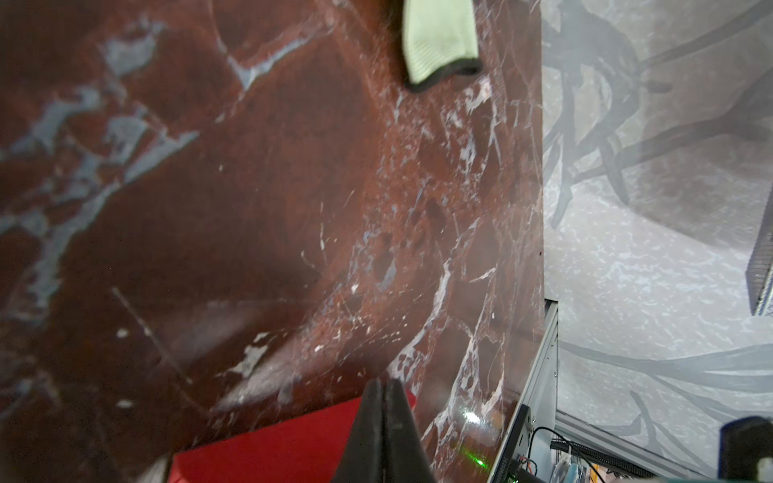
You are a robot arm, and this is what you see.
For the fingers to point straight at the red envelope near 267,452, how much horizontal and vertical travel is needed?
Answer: left by 4.1 centimetres; down by 1.6 centimetres
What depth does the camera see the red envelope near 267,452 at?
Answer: 9.4 centimetres
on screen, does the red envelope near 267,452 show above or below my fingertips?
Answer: below
